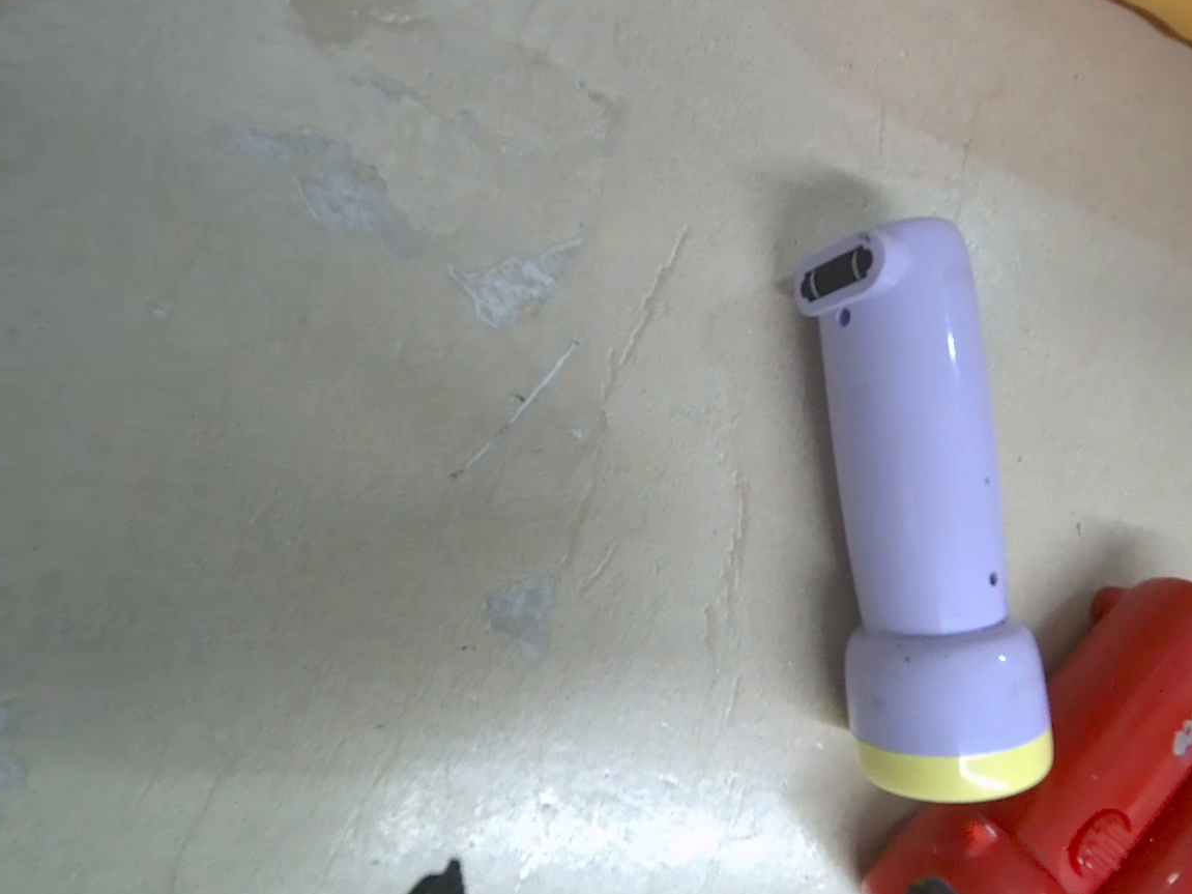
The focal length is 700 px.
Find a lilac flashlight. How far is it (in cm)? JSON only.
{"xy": [945, 676], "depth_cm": 15.1}
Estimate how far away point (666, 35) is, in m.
0.16
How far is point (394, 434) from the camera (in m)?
0.15
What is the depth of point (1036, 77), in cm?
19.6
